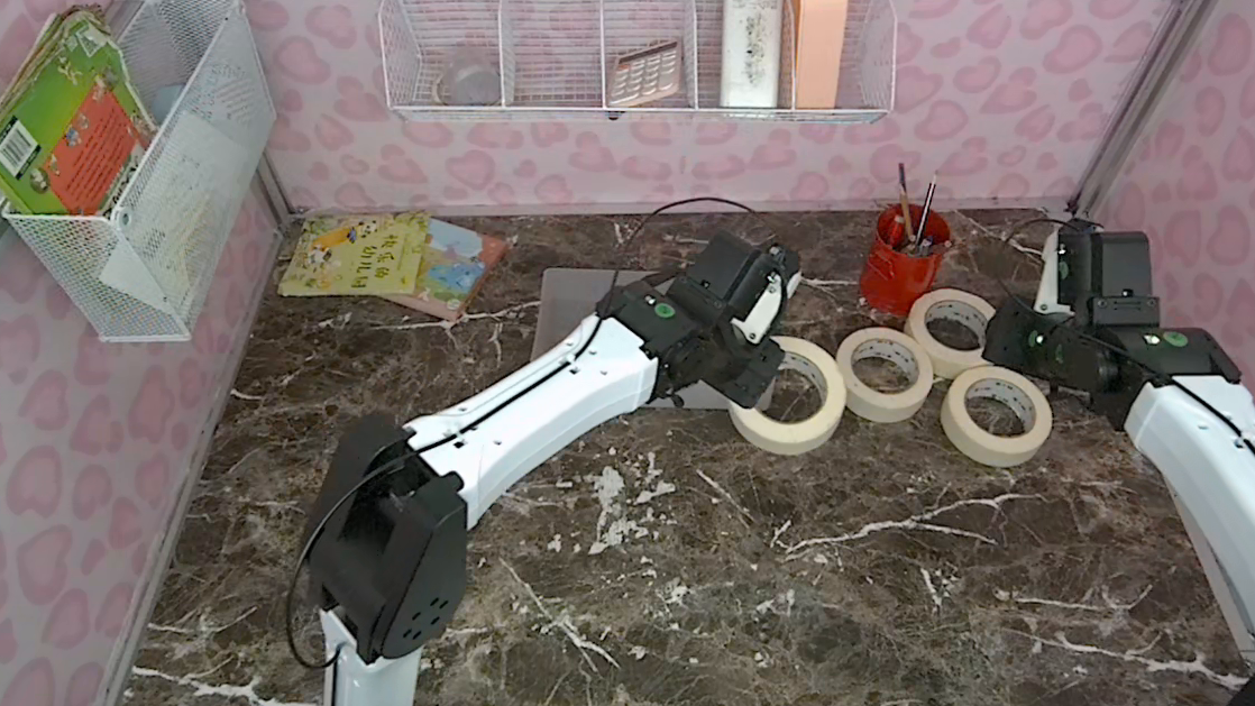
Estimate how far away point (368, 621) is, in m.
0.495
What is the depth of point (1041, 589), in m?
0.878
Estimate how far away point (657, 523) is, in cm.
92.6
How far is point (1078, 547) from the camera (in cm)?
90.8
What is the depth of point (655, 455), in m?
0.982
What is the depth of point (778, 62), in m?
0.953
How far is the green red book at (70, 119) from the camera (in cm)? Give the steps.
Physical size ~ 13.9 cm
Edges: (7, 79), (134, 159)
Size in the image = sqrt((134 - 7)**2 + (159 - 79)**2) = 150 px
Focal length ~ 840 px
Distance from the camera = focal length * physical size / size in the image = 840 * 13.9 / 150 = 77.8 cm
